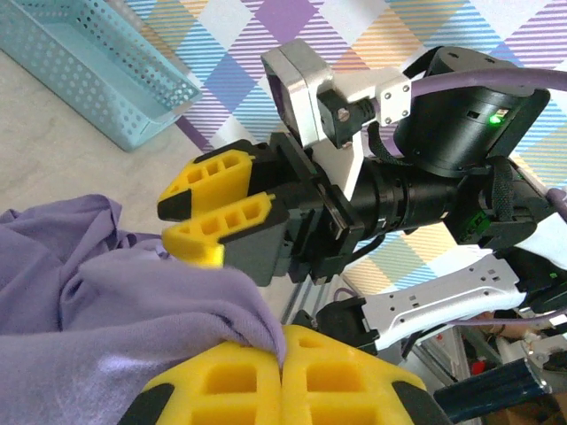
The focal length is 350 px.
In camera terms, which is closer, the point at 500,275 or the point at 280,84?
the point at 280,84

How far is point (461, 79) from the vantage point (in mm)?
171

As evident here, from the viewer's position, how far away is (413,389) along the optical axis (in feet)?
0.201

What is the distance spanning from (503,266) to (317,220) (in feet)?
1.189

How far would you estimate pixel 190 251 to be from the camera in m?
0.177

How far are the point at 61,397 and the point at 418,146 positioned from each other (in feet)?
0.679

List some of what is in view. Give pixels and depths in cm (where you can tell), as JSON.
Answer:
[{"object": "purple cloth", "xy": [106, 301]}, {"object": "light blue perforated basket", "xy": [80, 66], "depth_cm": 49.1}]

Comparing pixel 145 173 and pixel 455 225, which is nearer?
pixel 455 225

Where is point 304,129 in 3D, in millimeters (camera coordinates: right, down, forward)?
(12, -40, 167)

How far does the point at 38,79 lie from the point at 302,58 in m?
0.541

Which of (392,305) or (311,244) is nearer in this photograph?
(311,244)

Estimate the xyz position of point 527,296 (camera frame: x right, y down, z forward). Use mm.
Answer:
(301, 100, 416)

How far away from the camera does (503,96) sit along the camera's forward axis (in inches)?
6.97

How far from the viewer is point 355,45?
631mm

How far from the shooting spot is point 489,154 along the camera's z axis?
220mm

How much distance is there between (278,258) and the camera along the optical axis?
19.9 centimetres

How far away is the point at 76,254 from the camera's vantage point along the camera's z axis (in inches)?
14.37

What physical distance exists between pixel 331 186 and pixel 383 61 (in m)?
0.527
